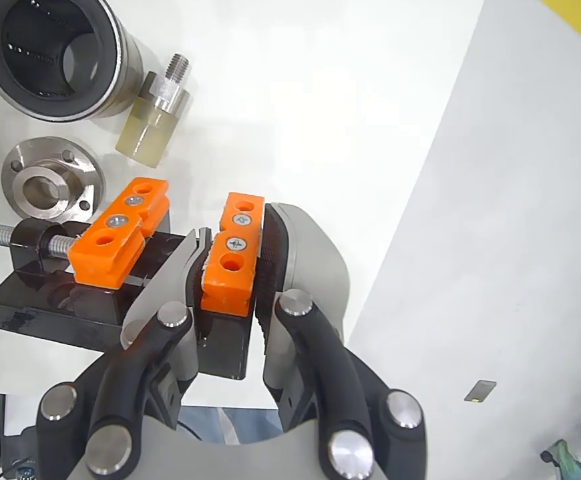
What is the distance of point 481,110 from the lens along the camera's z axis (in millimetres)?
952

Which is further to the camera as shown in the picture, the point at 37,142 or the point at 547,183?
the point at 547,183

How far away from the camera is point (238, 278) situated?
94mm

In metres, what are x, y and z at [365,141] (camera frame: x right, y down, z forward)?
(0.051, -0.064, 0.225)

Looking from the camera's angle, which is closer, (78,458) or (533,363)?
(78,458)

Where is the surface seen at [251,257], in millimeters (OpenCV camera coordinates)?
(-12, 7, 101)

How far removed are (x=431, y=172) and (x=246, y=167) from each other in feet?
2.941

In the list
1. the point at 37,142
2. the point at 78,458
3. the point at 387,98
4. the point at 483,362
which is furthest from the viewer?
the point at 483,362

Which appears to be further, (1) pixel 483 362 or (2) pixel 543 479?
(2) pixel 543 479

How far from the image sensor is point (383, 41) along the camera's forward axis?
0.200m

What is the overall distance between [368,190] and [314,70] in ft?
0.301

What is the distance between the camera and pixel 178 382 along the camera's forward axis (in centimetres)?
8.3

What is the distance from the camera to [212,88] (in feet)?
0.590

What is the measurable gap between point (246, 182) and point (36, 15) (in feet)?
0.456

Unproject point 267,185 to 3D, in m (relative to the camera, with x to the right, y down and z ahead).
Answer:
(-0.015, -0.033, 0.216)

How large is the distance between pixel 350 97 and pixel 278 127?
5.0cm

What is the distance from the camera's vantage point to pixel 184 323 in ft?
0.259

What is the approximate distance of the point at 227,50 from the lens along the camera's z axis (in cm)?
17.4

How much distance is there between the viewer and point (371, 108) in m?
0.217

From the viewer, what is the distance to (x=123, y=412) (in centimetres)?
6.0

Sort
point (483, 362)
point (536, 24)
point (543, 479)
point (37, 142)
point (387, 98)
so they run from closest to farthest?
point (37, 142), point (387, 98), point (536, 24), point (483, 362), point (543, 479)

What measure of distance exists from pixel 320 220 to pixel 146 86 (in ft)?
0.472

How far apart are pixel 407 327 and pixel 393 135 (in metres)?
1.028
